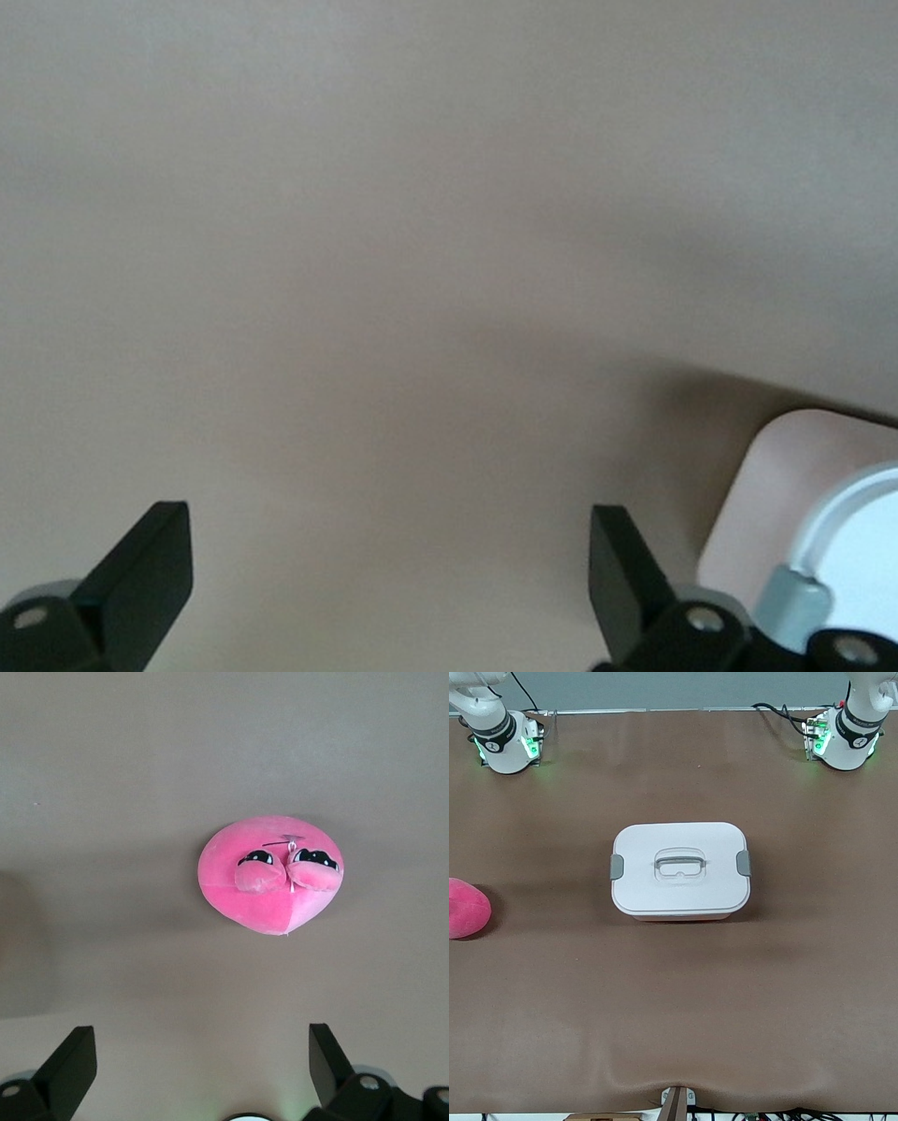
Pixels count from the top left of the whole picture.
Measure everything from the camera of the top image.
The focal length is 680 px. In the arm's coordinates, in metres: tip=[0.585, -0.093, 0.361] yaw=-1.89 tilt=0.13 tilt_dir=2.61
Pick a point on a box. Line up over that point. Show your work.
Box: pixel (850, 531)
Where the gripper would land: (432, 262)
Gap right in the image ~ 0.249 m
Gap up in the image ~ -0.134 m
Image right, in the arm's axes = (cos(yaw), sin(yaw)) = (cos(-1.89), sin(-1.89)) = (-0.314, -0.949)
Image up, in the arm's axes = (-sin(yaw), cos(yaw)) = (0.949, -0.314)
Move = gap right * image right + gap up * image up = 0.249 * (-0.314, -0.949) + (-0.134) * (0.949, -0.314) = (-0.205, -0.194) m
Target = tip + move = (0.585, -0.093) + (-0.205, -0.194) = (0.380, -0.287) m
Distance to move = sqrt((-0.205)**2 + (-0.194)**2) = 0.282 m
Already lined up (within 0.02 m)? 0.282 >= 0.02, so no
